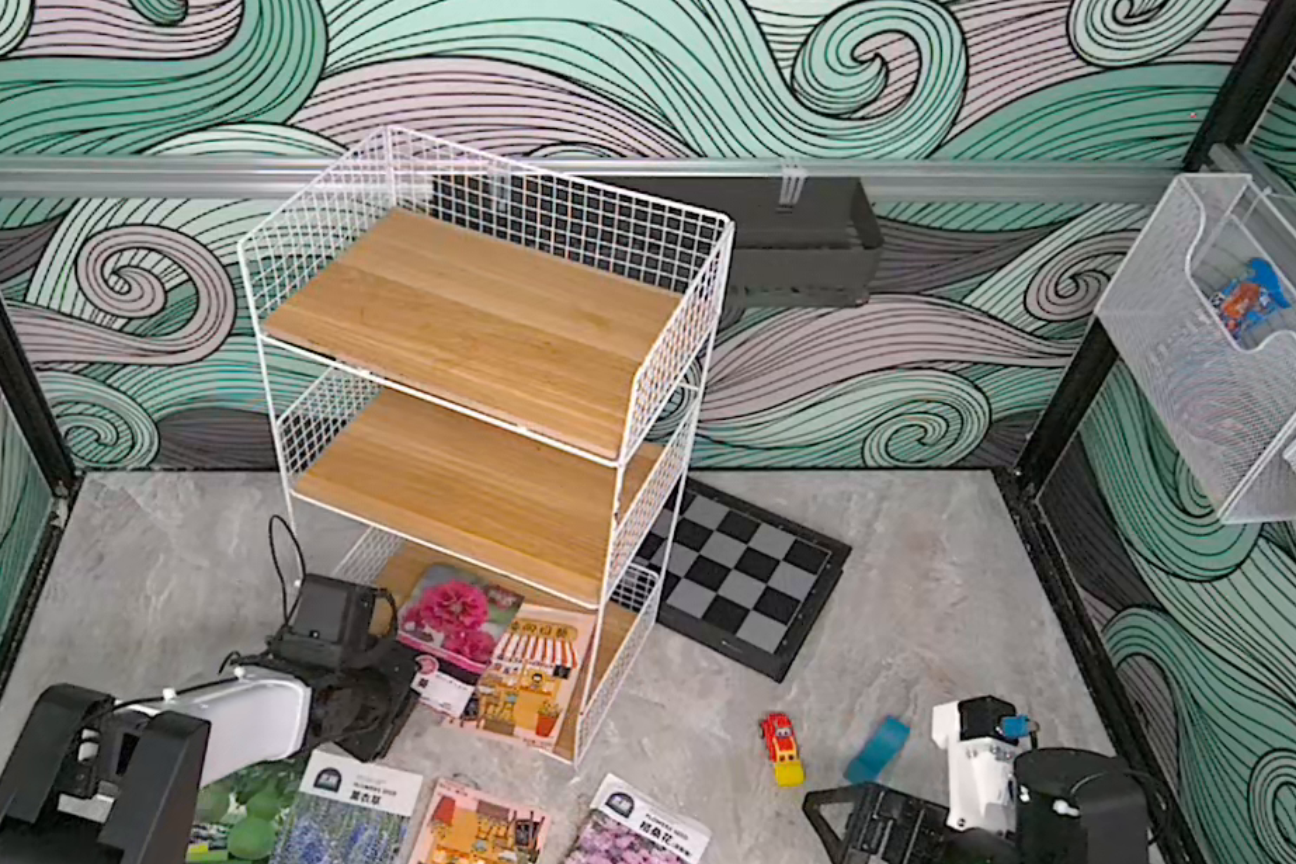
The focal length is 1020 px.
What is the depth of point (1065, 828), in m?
0.572
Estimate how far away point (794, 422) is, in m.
1.236
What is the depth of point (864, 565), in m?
1.149
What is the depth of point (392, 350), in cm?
74.4
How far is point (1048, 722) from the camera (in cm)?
101.9
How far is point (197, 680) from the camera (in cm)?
105.1
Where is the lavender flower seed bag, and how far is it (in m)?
(334, 859), 0.925 m
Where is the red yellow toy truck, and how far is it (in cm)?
(778, 732), 98.0 cm
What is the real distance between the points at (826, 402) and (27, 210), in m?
0.898
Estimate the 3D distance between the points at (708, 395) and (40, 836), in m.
0.899
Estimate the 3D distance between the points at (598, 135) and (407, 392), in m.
0.394
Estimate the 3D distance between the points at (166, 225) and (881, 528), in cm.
85.2
